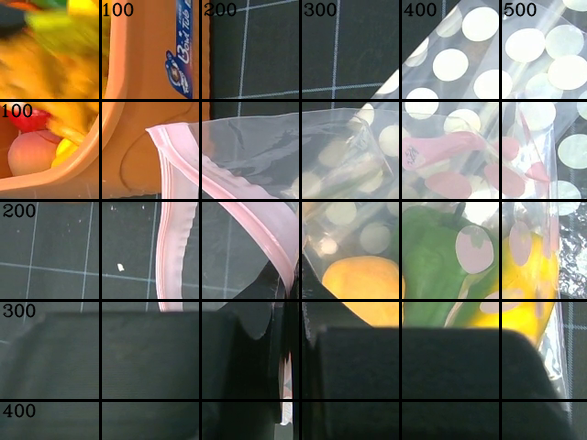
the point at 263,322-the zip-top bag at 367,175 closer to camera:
point at 263,322
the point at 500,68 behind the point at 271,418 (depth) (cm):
23.3
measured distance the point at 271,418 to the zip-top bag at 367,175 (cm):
26.8
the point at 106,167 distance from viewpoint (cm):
29.1
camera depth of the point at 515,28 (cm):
30.8
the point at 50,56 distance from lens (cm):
31.4
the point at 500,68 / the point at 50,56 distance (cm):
39.5
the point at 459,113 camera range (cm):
31.4
